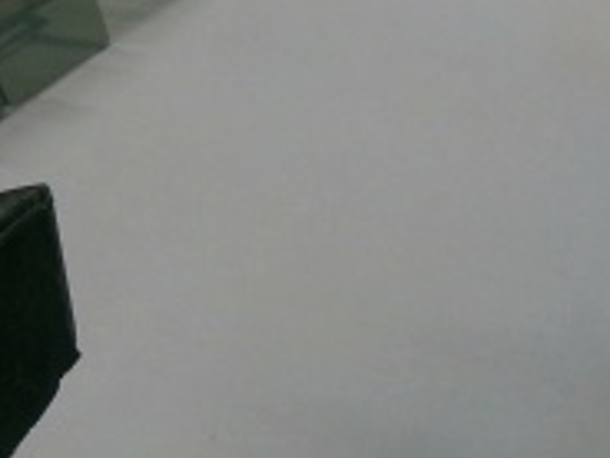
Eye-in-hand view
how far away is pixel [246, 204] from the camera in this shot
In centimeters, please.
Approx. 22.8cm
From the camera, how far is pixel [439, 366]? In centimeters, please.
Approx. 16.5cm
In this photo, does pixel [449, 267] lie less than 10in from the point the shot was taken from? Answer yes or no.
Yes
